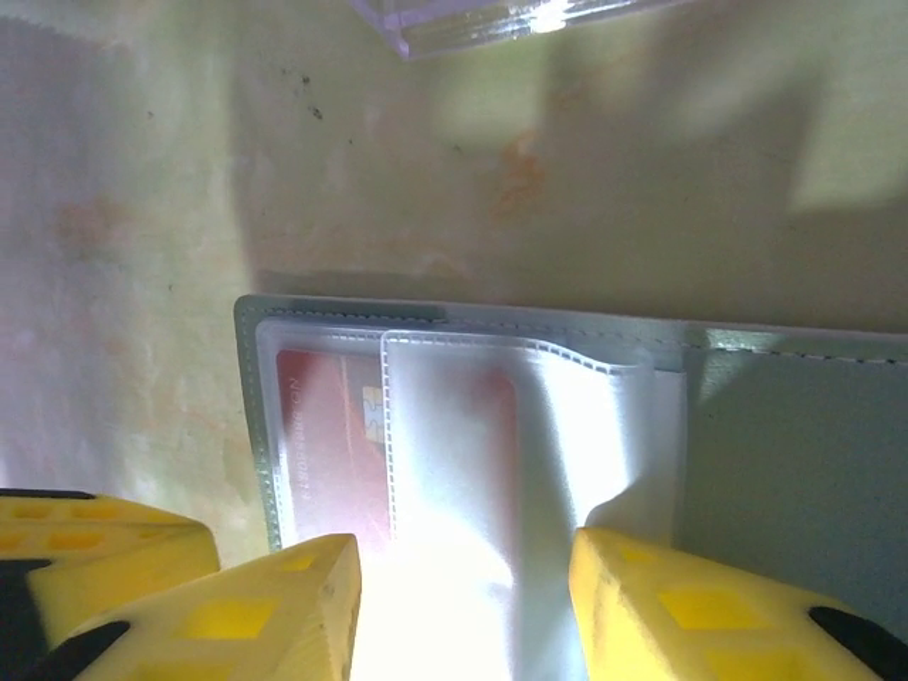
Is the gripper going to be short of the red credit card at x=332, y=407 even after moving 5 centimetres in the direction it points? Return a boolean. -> false
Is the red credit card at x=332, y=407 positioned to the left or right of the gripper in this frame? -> The red credit card at x=332, y=407? left.
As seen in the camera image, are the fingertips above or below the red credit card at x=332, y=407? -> In the camera image, the fingertips are below the red credit card at x=332, y=407.
